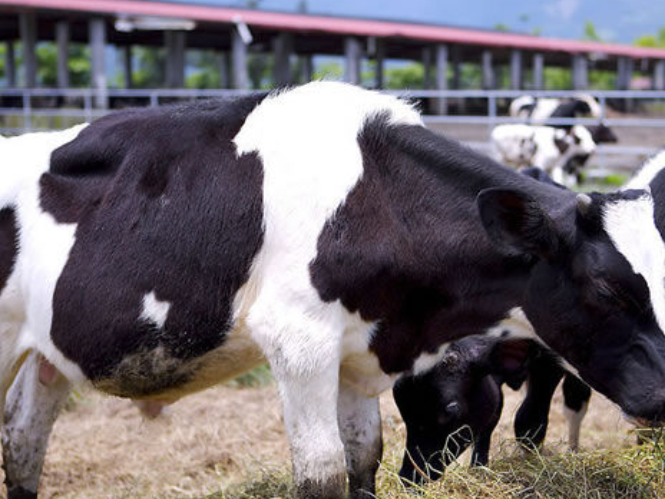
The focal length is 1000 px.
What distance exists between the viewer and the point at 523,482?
3725 millimetres

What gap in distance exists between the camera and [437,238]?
348cm

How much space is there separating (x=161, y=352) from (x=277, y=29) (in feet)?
70.9

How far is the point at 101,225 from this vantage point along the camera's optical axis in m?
3.87

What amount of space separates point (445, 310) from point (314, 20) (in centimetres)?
2658

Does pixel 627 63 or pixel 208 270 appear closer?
pixel 208 270

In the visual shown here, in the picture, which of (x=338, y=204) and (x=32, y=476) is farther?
(x=32, y=476)

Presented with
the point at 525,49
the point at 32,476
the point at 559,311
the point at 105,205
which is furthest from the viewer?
the point at 525,49

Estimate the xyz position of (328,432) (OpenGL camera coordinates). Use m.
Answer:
(-0.01, -0.63, -3.44)

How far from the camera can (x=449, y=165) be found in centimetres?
355

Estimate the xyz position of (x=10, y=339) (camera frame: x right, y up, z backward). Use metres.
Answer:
(-1.40, -0.39, -4.34)

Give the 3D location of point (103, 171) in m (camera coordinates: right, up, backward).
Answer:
(-0.92, 0.31, -4.01)

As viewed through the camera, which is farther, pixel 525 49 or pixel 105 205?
pixel 525 49

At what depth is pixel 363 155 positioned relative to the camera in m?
3.58

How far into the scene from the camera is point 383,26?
3157 centimetres

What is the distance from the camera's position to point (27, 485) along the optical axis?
4573 millimetres

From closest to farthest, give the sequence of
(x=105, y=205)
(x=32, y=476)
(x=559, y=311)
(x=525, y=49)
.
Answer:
(x=559, y=311) < (x=105, y=205) < (x=32, y=476) < (x=525, y=49)

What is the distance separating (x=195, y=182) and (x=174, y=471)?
8.66ft

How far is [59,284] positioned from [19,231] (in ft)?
1.25

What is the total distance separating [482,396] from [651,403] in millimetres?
1292

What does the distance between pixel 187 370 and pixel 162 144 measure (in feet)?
2.88

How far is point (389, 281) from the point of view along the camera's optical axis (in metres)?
3.45

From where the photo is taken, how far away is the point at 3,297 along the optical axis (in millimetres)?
4190
